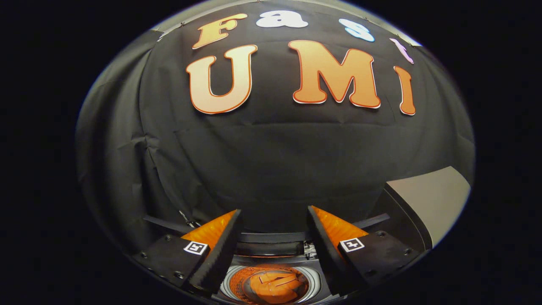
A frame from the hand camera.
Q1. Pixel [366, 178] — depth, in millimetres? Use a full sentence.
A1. From where the picture was taken, pixel [366, 178] is about 417 mm away.

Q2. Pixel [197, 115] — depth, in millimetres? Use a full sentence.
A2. From where the picture was taken, pixel [197, 115] is about 375 mm away.

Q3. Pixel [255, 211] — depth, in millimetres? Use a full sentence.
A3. From where the picture was taken, pixel [255, 211] is about 480 mm away.

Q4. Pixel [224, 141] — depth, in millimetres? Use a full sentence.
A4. From where the picture was taken, pixel [224, 141] is about 393 mm away.

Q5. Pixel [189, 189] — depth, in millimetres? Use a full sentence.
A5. From where the picture was taken, pixel [189, 189] is about 469 mm away.

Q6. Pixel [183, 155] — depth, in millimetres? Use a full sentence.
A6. From where the picture was taken, pixel [183, 155] is about 428 mm away.

